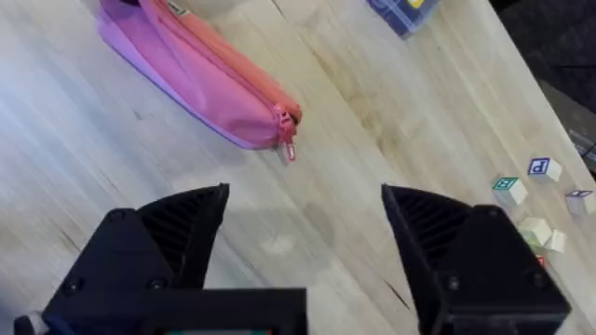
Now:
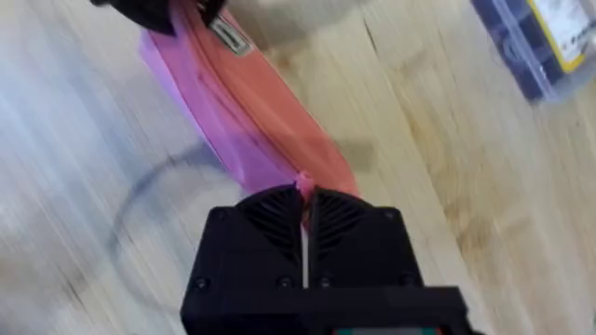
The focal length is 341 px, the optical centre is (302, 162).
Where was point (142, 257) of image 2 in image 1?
[126, 199]
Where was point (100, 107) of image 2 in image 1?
[69, 79]
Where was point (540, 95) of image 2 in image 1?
[406, 29]
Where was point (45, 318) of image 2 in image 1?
[46, 270]
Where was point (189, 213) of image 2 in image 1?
[161, 156]
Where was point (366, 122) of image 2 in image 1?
[287, 65]
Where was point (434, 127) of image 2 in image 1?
[338, 62]
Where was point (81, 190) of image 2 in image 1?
[63, 150]
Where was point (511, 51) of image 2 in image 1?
[376, 1]
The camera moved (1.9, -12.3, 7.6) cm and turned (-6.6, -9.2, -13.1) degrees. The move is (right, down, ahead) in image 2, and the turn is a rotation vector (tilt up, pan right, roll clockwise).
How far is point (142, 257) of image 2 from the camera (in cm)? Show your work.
In image 1: (126, 199)
Lens distortion: small
Without the rotation = (126, 199) rotated by (6.6, 9.2, 13.1) degrees = (191, 127)
Disparity in y = 127 - 257 = -130 px
Pixels from centre = 127 - 162 = -35 px
Depth = (focal length * move down - pixels from centre * move ahead) / disparity = (341 * (-12.3) - (-35) * 7.6) / (-130) = (-4194.3 - (-266)) / (-130) = -3928.3 / (-130) = 30.2 cm
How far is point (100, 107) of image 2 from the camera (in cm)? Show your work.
In image 1: (69, 79)
Lens distortion: small
Without the rotation = (69, 79) rotated by (6.6, 9.2, 13.1) degrees = (161, 2)
Disparity in y = 2 - 107 = -105 px
Pixels from centre = 2 - 162 = -160 px
Depth = (focal length * move down - pixels from centre * move ahead) / disparity = (341 * (-12.3) - (-160) * 7.6) / (-105) = (-4194.3 - (-1216)) / (-105) = -2978.3 / (-105) = 28.4 cm
